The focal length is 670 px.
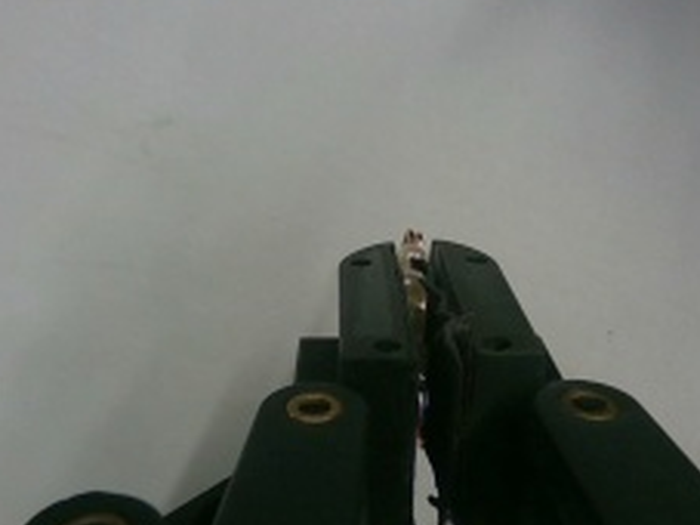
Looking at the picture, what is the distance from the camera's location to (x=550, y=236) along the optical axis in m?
0.174

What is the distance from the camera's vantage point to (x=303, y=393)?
0.242 ft

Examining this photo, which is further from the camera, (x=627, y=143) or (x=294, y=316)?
(x=627, y=143)

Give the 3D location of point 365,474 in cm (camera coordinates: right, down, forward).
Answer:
(0.2, 2.1, 6.5)

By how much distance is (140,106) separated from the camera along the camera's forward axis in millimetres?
189

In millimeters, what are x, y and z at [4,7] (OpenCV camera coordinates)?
(-106, -78, 205)

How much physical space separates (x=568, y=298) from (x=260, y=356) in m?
0.077

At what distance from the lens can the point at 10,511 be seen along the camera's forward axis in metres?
0.135

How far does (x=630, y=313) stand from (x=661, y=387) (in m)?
0.019

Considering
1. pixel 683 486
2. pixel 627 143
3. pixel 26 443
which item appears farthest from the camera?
pixel 627 143

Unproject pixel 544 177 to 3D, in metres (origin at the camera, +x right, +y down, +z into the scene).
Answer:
(0.053, -0.023, 0.183)

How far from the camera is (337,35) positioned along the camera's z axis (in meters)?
0.205

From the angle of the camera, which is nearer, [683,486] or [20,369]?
[683,486]

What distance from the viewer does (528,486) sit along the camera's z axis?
7.6 centimetres

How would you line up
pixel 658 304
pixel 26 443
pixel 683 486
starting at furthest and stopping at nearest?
pixel 658 304
pixel 26 443
pixel 683 486

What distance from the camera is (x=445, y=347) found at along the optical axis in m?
0.083

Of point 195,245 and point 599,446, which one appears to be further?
point 195,245

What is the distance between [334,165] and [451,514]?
0.385ft

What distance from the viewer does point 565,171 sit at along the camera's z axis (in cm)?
18.4

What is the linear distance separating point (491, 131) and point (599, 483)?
0.466 feet

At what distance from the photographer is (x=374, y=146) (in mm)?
185

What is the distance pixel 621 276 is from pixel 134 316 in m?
0.121

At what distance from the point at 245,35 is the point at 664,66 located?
0.420 feet
